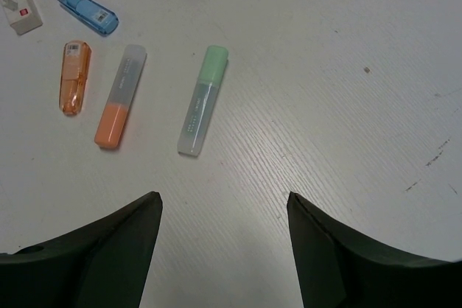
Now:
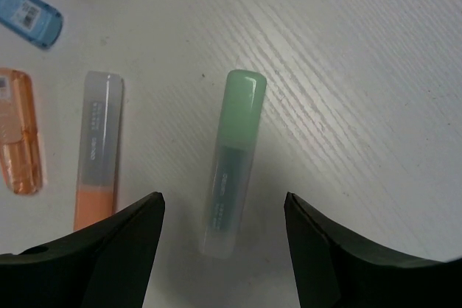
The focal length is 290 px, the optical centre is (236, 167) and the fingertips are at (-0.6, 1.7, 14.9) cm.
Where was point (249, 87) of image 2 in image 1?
[218, 53]
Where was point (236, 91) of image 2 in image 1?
[211, 55]
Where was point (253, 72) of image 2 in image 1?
[221, 47]
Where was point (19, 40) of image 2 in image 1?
[91, 31]
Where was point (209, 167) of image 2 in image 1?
[189, 101]
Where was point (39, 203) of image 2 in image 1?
[75, 122]
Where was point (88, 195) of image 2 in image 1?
[111, 109]
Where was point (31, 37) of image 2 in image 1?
[100, 27]
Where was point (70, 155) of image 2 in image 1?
[103, 93]
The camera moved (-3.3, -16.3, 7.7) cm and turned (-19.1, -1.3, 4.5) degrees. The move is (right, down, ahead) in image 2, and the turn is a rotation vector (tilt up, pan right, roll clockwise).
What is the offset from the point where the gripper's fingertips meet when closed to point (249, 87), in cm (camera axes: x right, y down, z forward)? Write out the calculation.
Match in image 1: (218, 53)
Lens distortion: small
Without the rotation = (218, 53) rotated by (19.1, 1.3, -4.5) degrees = (206, -79)
Disparity in y = -79 - 87 = -166 px
Pixels from centre = -79 - 167 = -246 px
Depth = (focal length · move down - pixels from centre · move ahead) / disparity = (290 · (-16.3) - (-246) · 7.7) / (-166) = (-4727 - (-1894.2)) / (-166) = -2832.8 / (-166) = 17.1 cm
Right of the camera = (x - centre x) · depth / focal length = (249 - 236) · 17.1 / 290 = 0.8 cm
Down from the camera = (y - centre y) · depth / focal length = (87 - 167) · 17.1 / 290 = -4.7 cm
Offset = (right, down, depth) - fingertips = (0.8, -4.7, 17.1) - (-0.6, 1.7, 14.9) = (1.4, -6.4, 2.2) cm
Is that point where the fingertips would close? no
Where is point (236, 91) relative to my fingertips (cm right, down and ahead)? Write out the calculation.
Match in image 1: (211, 55)
Lens distortion: small
Without the rotation = (211, 55) rotated by (19.1, 1.3, -4.5) degrees = (198, -75)
Disparity in y = -75 - 91 = -166 px
Pixels from centre = -75 - 167 = -242 px
Depth = (focal length · move down - pixels from centre · move ahead) / disparity = (290 · (-16.3) - (-242) · 7.7) / (-166) = (-4727 - (-1863.4)) / (-166) = -2863.6 / (-166) = 17.3 cm
Right of the camera = (x - centre x) · depth / focal length = (236 - 236) · 17.3 / 290 = 0.0 cm
Down from the camera = (y - centre y) · depth / focal length = (91 - 167) · 17.3 / 290 = -4.5 cm
Offset = (right, down, depth) - fingertips = (0.0, -4.5, 17.3) - (-0.6, 1.7, 14.9) = (0.6, -6.2, 2.4) cm
Is that point where the fingertips would close? no
